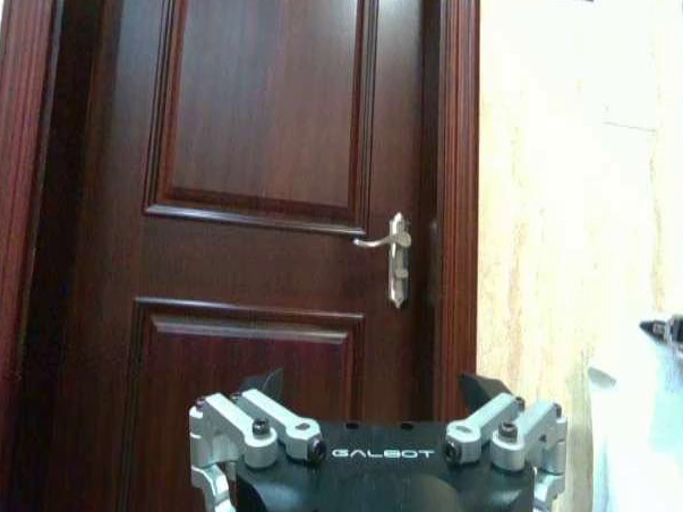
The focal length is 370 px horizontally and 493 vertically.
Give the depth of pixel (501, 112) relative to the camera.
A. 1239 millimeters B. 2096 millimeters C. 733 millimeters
C
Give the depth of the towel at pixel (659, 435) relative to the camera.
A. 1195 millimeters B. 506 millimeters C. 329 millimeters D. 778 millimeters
B
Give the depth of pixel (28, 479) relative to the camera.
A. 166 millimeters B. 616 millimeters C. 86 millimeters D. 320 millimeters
B
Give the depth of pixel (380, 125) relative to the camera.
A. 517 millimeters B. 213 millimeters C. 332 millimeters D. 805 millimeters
D
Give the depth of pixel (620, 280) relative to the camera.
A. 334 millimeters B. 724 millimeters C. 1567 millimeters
B
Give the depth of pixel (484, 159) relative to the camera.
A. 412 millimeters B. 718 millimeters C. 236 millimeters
B
